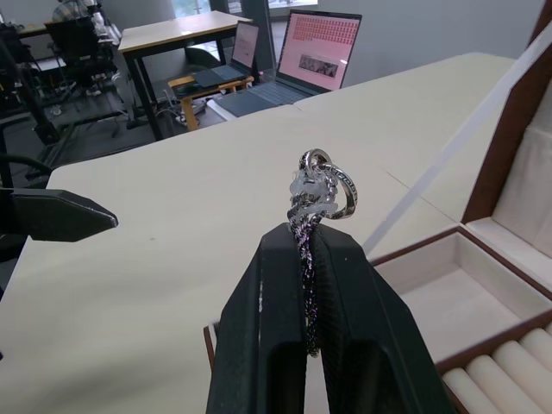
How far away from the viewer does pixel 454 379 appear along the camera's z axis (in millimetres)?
144

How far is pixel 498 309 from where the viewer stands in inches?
7.77

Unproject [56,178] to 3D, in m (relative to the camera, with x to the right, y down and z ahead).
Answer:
(-0.328, -0.042, 0.505)

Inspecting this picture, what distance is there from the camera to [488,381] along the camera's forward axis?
14.2 cm

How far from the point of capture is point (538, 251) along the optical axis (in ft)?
0.623

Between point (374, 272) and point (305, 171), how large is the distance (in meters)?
0.040

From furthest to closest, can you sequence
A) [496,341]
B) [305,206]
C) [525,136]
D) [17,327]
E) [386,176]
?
[386,176] → [17,327] → [525,136] → [496,341] → [305,206]

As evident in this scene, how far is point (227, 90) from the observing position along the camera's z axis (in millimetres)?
1525

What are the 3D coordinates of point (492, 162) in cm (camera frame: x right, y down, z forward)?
(12.8, -2.6, 19.6)

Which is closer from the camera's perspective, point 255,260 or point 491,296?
point 255,260

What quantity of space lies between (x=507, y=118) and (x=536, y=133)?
0.058ft

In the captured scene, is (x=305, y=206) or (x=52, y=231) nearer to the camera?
(x=305, y=206)

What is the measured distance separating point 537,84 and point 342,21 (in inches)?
35.33

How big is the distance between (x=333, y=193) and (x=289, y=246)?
2.9 cm

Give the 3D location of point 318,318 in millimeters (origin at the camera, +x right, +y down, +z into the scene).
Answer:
(11, 27, 80)

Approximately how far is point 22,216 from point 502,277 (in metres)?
0.262

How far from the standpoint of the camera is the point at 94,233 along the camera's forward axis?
0.572 ft

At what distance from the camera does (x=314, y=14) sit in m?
1.032

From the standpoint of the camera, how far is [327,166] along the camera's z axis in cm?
10.4

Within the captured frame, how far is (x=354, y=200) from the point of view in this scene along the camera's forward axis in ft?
0.375

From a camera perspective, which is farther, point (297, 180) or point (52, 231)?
point (52, 231)

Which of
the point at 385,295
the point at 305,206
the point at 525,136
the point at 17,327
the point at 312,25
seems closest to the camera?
the point at 385,295

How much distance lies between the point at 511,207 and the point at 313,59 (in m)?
0.981
